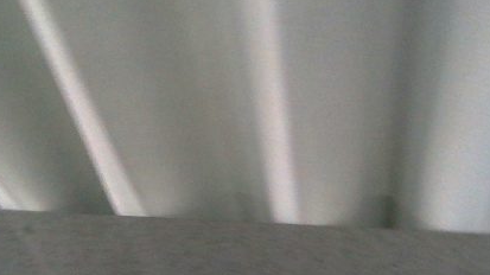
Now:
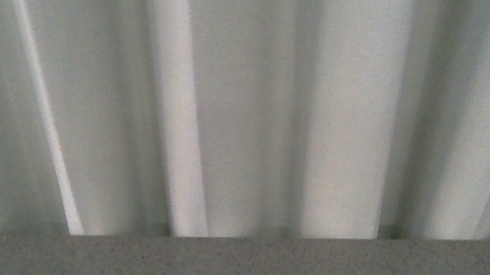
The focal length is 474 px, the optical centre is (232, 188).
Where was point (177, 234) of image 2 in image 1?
[430, 220]
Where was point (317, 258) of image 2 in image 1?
out of view
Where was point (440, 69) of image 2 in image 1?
out of view
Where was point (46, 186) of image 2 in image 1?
[241, 153]
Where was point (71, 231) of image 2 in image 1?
[280, 216]
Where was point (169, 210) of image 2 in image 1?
[419, 187]
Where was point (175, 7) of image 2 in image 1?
out of view
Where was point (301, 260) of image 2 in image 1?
out of view
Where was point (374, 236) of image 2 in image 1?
out of view
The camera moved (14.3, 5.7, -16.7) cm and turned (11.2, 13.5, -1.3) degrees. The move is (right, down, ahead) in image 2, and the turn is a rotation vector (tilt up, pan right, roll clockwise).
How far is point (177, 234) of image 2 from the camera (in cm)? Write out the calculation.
Same point in image 1: (430, 220)
Lens distortion: small
Without the rotation = (430, 220) rotated by (-11.2, -13.5, 1.3) degrees = (311, 314)
Disparity in x = 311 - 177 = 134 px
Pixels from centre = 311 - 232 = 79 px
Depth = (focal length · move right - pixels from centre · move ahead) / disparity = (474 · 14.3 - 79 · (-16.7)) / 134 = (6778.2 - (-1319.3)) / 134 = 8097.5 / 134 = 60.4 cm
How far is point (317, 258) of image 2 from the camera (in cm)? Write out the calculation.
Same point in image 1: out of view, so can't triangulate
Estimated depth ≈ 54.6 cm
